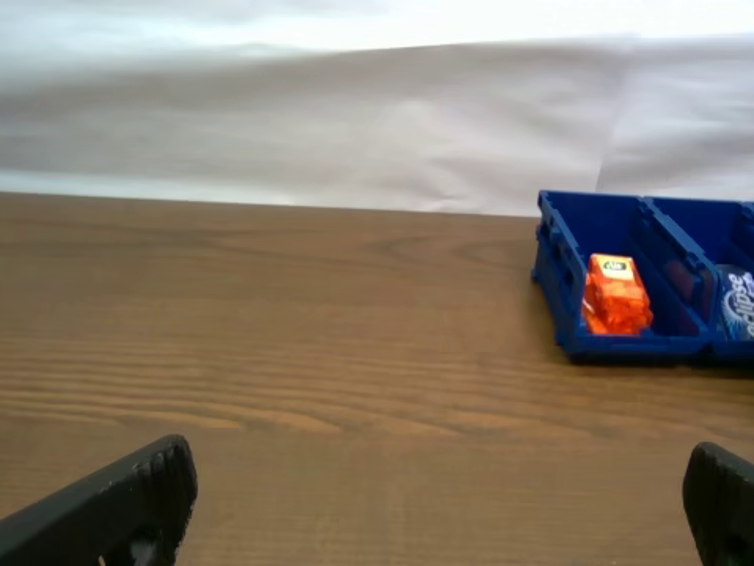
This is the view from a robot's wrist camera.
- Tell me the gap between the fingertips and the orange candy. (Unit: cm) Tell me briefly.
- Measured at the fingertips, my distance to the orange candy is 33.2cm.
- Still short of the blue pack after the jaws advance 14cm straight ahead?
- Yep
